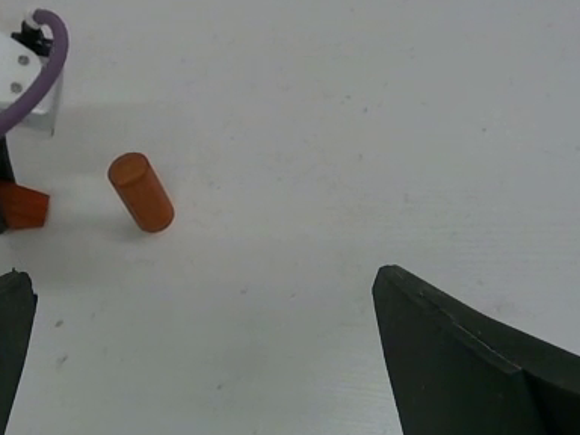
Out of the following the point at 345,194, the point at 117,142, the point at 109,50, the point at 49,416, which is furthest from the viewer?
the point at 109,50

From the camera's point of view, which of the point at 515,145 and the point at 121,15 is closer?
the point at 515,145

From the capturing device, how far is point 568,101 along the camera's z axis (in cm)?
43.6

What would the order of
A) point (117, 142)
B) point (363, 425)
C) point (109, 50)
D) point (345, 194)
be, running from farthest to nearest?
1. point (109, 50)
2. point (117, 142)
3. point (345, 194)
4. point (363, 425)

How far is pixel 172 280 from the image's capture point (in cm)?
40.0

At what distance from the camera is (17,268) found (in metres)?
0.421

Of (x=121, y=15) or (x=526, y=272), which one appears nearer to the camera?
(x=526, y=272)

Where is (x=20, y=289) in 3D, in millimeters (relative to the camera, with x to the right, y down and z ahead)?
(-63, 17, 134)

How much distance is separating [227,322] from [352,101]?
196 mm

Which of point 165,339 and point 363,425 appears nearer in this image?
point 363,425

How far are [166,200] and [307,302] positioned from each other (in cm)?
12.1

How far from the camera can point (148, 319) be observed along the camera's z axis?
1.267ft

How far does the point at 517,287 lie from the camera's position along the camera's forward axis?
1.211 feet

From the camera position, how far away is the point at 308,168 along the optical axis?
43.5cm

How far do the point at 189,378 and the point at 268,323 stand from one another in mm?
59

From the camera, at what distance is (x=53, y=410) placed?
14.21 inches

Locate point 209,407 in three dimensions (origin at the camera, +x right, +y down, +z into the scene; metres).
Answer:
(-0.048, 0.112, 0.352)

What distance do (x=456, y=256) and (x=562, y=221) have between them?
6.9cm

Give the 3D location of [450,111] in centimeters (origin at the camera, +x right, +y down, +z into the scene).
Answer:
(11.5, -7.7, 44.5)

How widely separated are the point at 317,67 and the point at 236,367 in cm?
25.3

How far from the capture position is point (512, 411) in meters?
0.082

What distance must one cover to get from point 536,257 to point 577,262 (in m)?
0.022

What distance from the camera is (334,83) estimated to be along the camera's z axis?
0.475 meters
